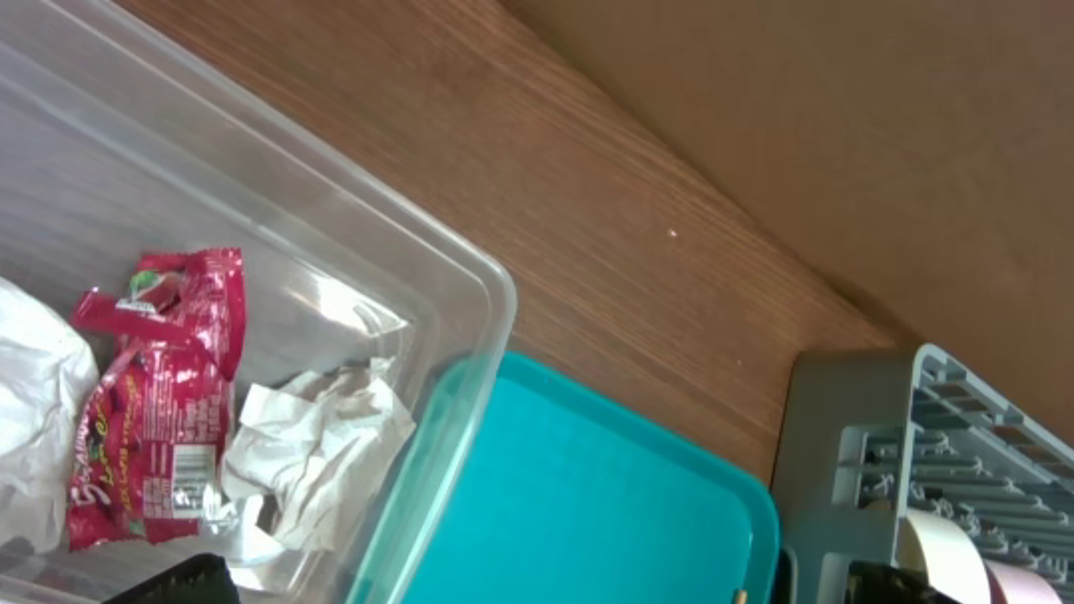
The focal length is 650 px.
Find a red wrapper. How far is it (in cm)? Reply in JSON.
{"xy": [156, 421], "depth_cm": 28.5}
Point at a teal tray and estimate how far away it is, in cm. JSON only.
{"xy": [608, 531], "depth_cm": 43.0}
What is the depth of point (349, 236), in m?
0.32
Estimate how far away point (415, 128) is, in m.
0.39
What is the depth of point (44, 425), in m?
0.25
